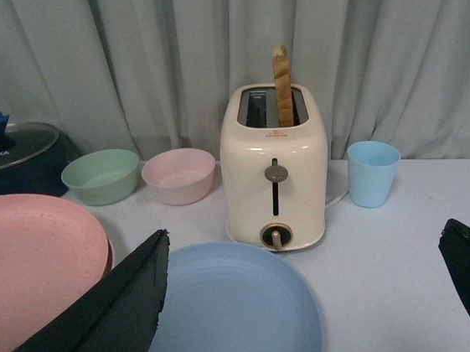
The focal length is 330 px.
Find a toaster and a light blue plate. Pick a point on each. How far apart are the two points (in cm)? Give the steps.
Toaster: pixel (274, 165), depth ≈ 35.9 cm
Light blue plate: pixel (236, 298), depth ≈ 37.7 cm
Difference across the image ≈ 15.7 cm
Depth difference = 37.7 - 35.9 = 1.8 cm
Total distance = √(difference across the image² + depth difference²) = √(15.7² + 1.8²) = 15.8 cm
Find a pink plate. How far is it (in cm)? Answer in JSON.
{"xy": [50, 240], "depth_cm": 45.7}
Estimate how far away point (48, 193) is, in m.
0.538
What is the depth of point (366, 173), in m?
0.481
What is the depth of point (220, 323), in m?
0.352
